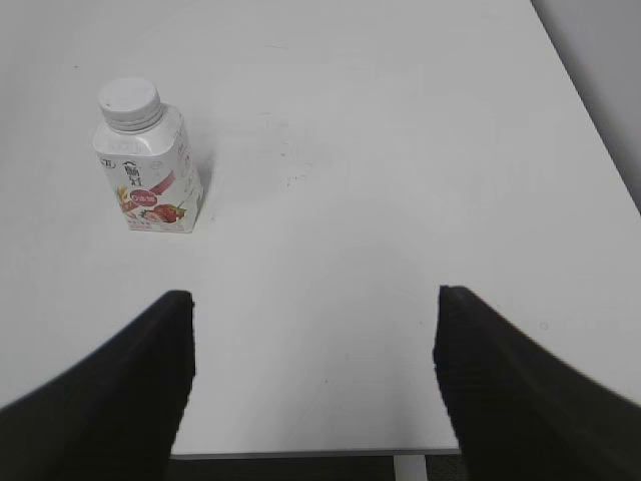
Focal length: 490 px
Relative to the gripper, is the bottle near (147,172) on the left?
Yes.
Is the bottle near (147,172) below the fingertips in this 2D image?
No.
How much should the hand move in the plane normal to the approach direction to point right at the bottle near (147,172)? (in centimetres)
left by 11.9; down by 4.2
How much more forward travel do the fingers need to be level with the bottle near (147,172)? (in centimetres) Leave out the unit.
24.3
